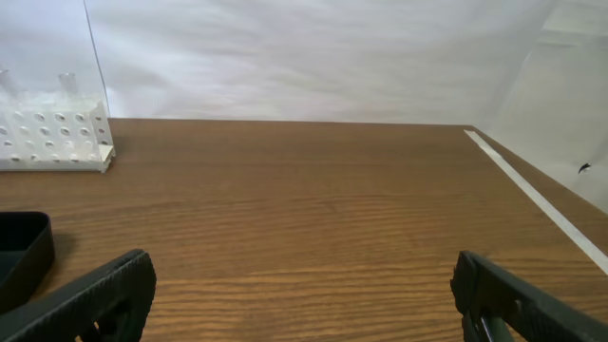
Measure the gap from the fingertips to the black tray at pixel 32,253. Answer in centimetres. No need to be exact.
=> 28
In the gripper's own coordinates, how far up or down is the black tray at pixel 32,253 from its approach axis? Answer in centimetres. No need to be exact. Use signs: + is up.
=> -11
